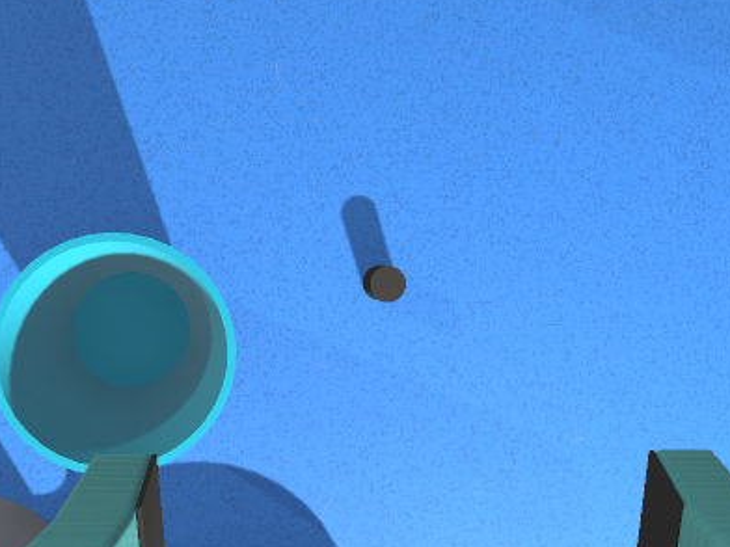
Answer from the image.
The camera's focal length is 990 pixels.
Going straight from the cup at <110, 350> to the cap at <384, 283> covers 12.6 cm.
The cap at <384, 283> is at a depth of 44.2 cm.
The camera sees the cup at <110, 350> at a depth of 43.7 cm.
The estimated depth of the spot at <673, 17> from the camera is 48.6 cm.
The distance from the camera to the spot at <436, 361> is 46.8 cm.
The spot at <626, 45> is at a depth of 48.2 cm.
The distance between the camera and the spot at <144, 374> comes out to 44.0 cm.
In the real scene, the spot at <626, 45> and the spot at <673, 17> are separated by 2.8 cm, point to point.
